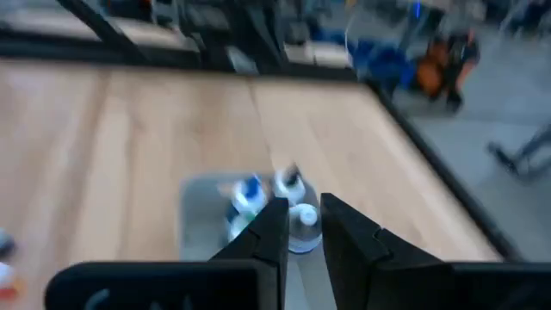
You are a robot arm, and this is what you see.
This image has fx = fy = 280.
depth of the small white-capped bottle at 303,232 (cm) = 11
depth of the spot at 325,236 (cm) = 9
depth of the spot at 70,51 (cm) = 45
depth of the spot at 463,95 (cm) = 287
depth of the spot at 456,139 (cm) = 226
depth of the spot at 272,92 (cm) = 55
